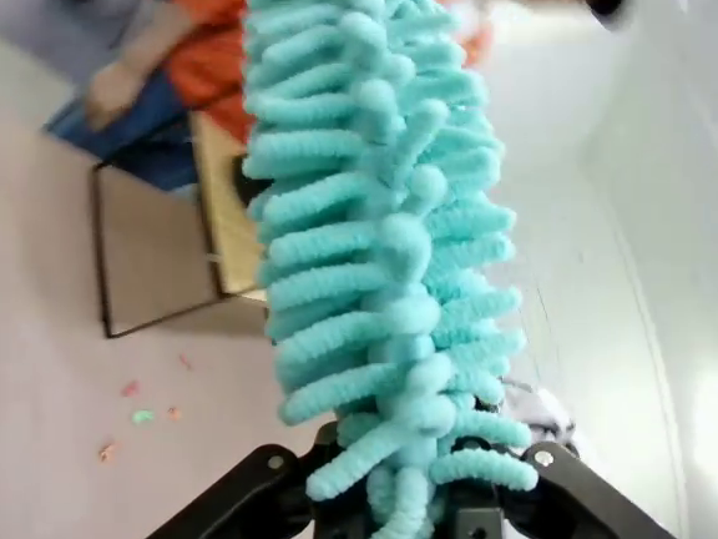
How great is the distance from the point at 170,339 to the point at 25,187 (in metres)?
0.283

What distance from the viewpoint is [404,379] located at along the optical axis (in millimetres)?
98

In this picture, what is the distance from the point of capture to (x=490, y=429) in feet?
0.346

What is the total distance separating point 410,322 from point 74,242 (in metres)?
0.490

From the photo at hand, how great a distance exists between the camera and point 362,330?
0.099 meters

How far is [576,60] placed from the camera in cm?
250.8

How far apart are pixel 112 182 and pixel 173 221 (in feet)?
0.502

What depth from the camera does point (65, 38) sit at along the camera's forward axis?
1.173 m

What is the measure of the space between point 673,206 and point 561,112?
1.025 metres

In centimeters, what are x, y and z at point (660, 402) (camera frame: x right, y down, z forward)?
(217.9, 93.9, 265.0)

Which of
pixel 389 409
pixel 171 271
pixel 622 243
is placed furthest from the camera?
pixel 622 243

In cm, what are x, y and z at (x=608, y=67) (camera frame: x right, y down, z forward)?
(172.4, -141.1, 257.8)

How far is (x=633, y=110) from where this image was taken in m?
2.645

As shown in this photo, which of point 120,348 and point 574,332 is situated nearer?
point 120,348

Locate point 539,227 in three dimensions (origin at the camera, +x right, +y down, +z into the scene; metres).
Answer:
(1.362, -0.324, 3.217)

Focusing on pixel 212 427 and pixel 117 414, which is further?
pixel 212 427

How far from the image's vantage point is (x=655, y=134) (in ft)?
8.155

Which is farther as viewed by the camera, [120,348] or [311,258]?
[120,348]

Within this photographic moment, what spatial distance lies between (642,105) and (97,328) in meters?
3.285

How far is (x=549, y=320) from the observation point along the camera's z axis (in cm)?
300.2

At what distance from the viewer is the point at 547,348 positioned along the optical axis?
9.661 feet

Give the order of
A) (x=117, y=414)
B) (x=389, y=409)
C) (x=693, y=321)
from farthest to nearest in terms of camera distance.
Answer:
(x=693, y=321)
(x=117, y=414)
(x=389, y=409)

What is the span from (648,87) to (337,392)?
10.731 feet
